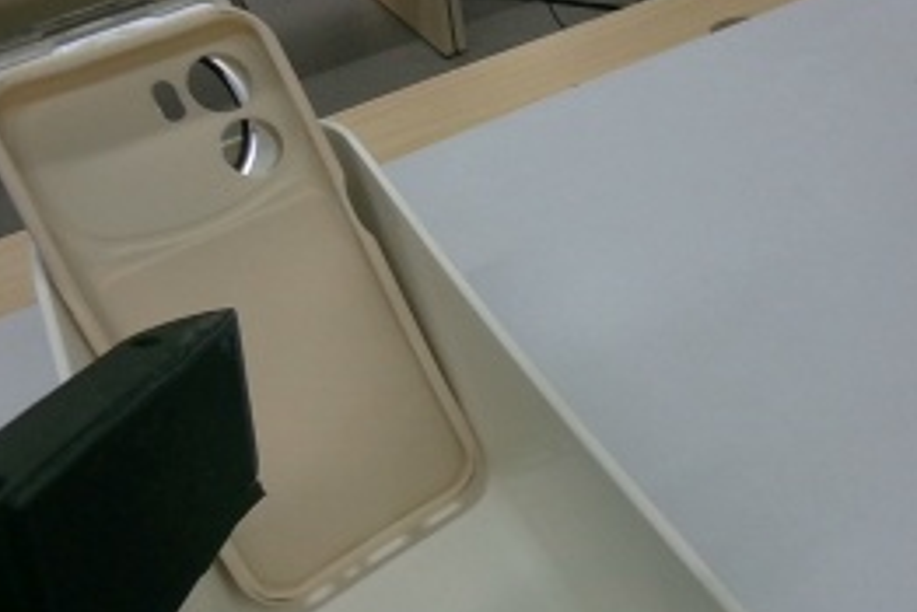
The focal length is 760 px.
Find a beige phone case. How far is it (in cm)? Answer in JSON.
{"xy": [155, 141], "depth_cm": 22.2}
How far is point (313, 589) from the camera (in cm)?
23.4
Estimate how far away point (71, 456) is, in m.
0.06
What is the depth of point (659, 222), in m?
0.35
